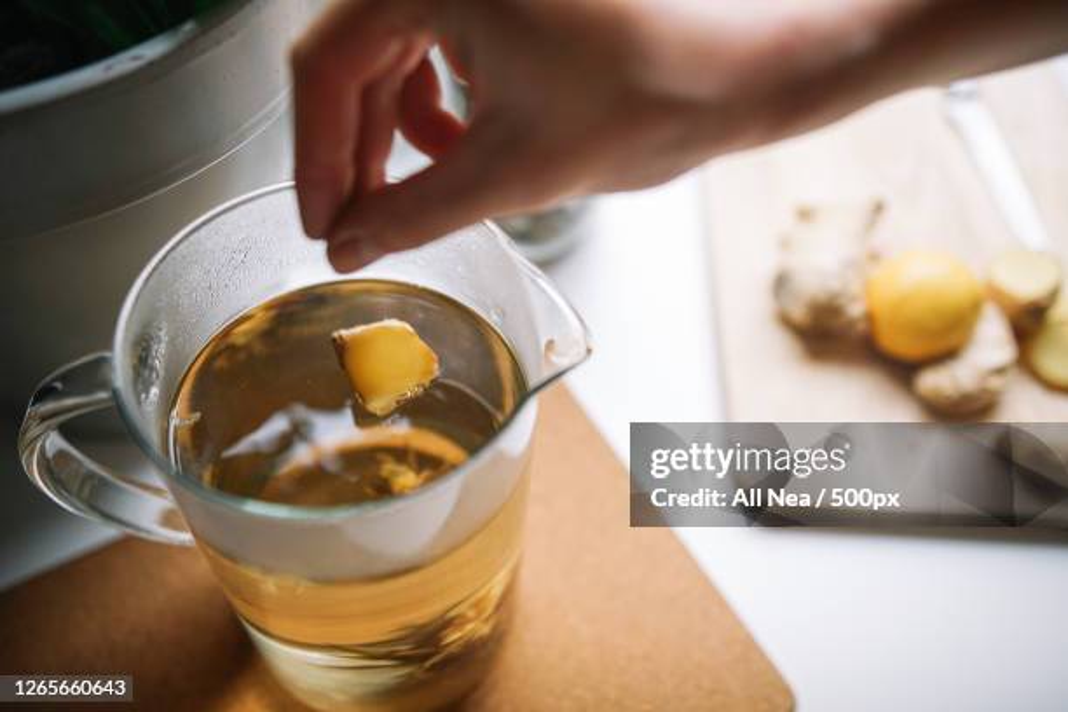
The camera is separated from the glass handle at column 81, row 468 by 0.610 meters.
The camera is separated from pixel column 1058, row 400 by 0.736 meters.
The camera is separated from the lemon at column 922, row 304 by 0.721 meters.
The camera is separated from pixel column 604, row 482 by 0.709 meters.
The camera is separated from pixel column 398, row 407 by 0.622 meters.
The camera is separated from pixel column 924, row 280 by 0.728 meters.
